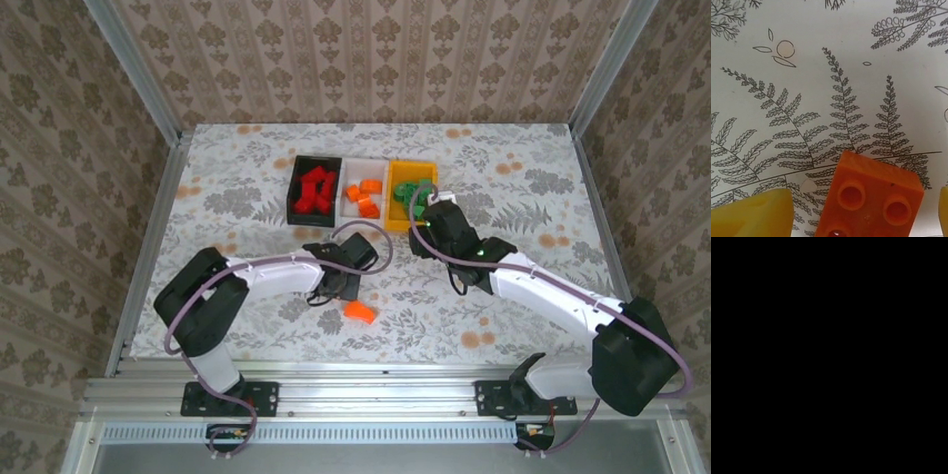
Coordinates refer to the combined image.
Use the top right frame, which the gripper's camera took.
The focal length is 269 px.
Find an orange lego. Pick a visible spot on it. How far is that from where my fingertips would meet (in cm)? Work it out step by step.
Where the fingertips would meet: pixel (866, 199), depth ≈ 9.4 cm
Orange lego: pixel (866, 211), depth ≈ 9.2 cm
Forward = object depth - fingertip depth = 9.2 - 9.4 = -0.2 cm
Right of the fingertips ≈ 0.0 cm
Down from the fingertips ≈ 0.4 cm
Straight-line distance = sqrt(forward^2 + right^2 + down^2) = sqrt((-0.2)^2 + 0.0^2 + 0.4^2) = 0.4 cm
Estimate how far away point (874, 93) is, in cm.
10.9
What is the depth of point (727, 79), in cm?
11.1
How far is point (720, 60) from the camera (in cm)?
11.1
